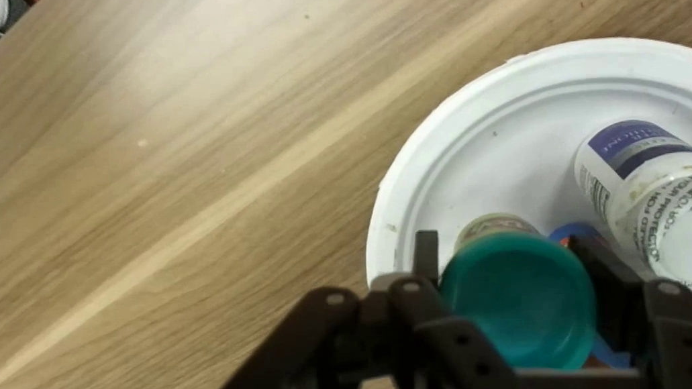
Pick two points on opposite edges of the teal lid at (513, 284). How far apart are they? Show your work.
Real span ~ 4.9 cm
Opposite edges: (469, 243), (589, 354)
Span in pixels = sqrt((589 - 469)**2 + (354 - 243)**2) = 163 px
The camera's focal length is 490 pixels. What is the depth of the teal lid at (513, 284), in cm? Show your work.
Depth = focal length * real span / span in pixels = 490 * 4.9 / 163 = 14.7 cm
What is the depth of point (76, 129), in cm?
24.5
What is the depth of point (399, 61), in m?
0.228
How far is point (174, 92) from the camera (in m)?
0.237
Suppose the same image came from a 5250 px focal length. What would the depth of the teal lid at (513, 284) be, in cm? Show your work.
Depth = focal length * real span / span in pixels = 5250 * 4.9 / 163 = 157.8 cm
